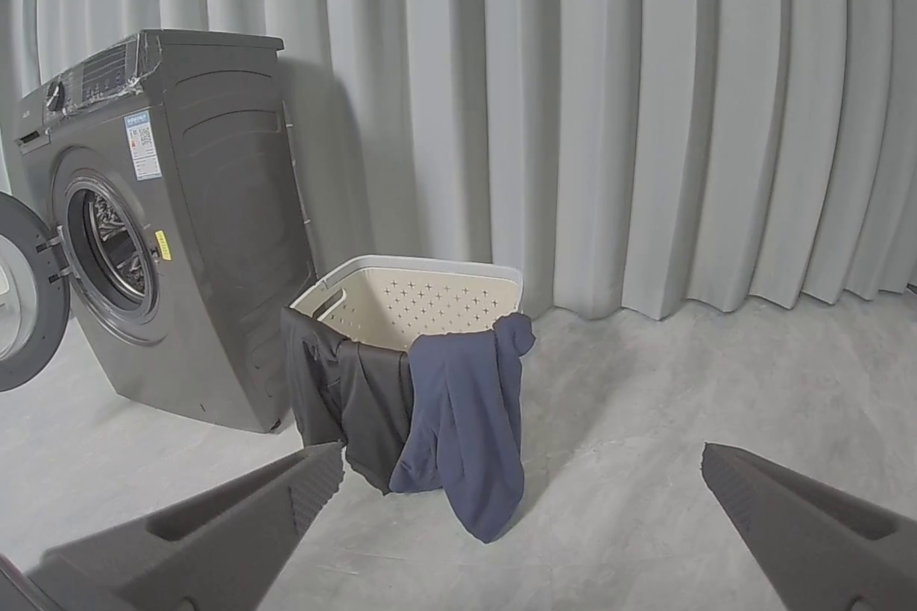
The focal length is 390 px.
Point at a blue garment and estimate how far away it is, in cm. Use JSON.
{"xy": [465, 434], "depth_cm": 51.0}
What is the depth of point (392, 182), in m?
1.000
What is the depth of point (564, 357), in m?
1.019
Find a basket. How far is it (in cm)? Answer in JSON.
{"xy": [376, 299], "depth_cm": 81.3}
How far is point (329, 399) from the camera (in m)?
0.561
